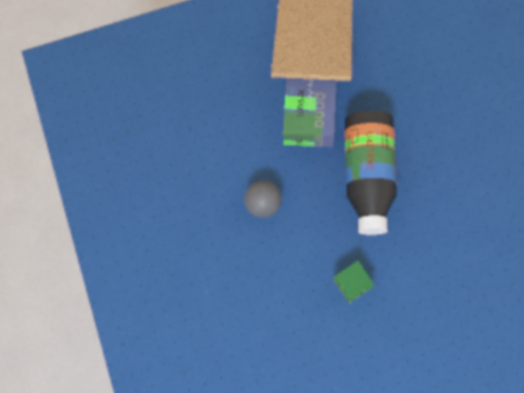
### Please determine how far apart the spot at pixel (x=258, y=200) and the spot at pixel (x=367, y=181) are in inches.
5 in

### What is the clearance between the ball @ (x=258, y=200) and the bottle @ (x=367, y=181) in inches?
3 in

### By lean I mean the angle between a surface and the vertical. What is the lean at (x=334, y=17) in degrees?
70°

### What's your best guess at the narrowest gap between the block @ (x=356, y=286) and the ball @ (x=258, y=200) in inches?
4 in

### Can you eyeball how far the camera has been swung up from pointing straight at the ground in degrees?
15°

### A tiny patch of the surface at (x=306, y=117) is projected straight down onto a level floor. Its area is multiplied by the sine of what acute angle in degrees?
90°

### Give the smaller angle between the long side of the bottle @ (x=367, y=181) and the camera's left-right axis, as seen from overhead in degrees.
89°

